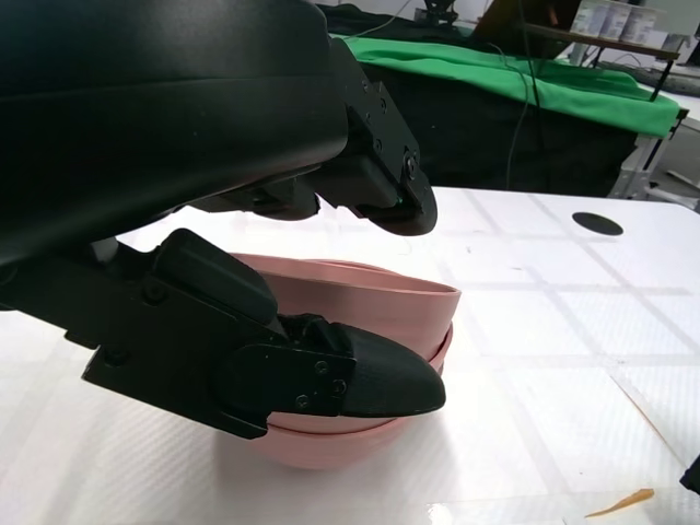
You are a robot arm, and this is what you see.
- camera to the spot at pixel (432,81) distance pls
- 75.6 centimetres
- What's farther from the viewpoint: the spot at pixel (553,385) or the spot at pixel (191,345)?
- the spot at pixel (553,385)
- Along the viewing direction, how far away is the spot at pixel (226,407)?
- 9.6 centimetres
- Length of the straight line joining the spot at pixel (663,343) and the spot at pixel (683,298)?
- 9.5 centimetres
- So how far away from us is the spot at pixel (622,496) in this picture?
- 22.0 centimetres
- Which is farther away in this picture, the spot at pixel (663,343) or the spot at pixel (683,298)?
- the spot at pixel (683,298)
